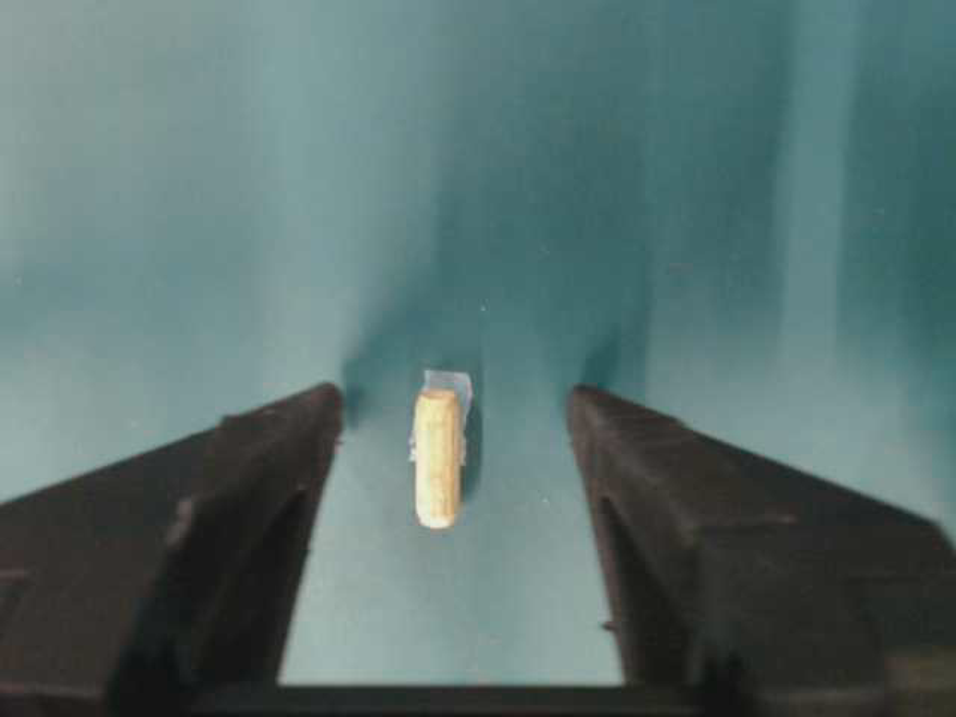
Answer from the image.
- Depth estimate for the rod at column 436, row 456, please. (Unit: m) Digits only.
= 0.174
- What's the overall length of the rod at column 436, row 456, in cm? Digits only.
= 2.6
